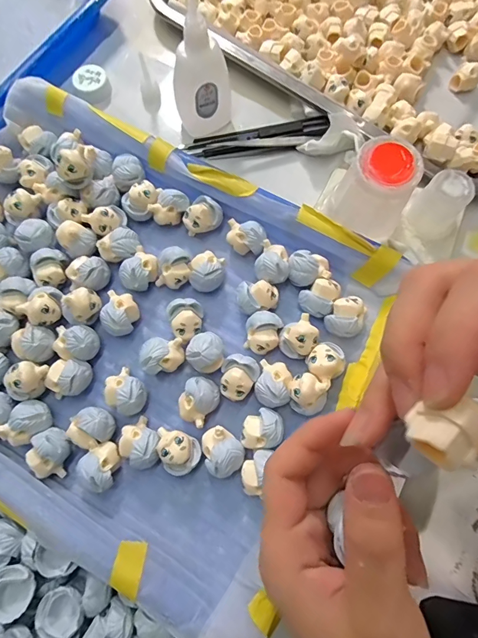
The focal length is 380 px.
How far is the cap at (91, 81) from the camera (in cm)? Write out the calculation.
Opposite edges: (71, 84), (110, 84)
True span ≈ 3.2 cm
Span in pixels = 110 − 71 = 39 px
Depth = focal length × true span / span in pixels = 380 × 3.2 / 39 = 31.2 cm
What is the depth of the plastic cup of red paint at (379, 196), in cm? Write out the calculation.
Opposite edges: (400, 141), (351, 231)
True span ≈ 6.7 cm
Span in pixels = √((400 − 351)² + (231 − 141)²) = 102 px
Depth = focal length × true span / span in pixels = 380 × 6.7 / 102 = 25.0 cm
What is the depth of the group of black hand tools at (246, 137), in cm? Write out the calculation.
Opposite edges: (181, 150), (330, 121)
True span ≈ 12.2 cm
Span in pixels = √((330 − 181)² + (150 − 121)²) = 152 px
Depth = focal length × true span / span in pixels = 380 × 12.2 / 152 = 30.5 cm
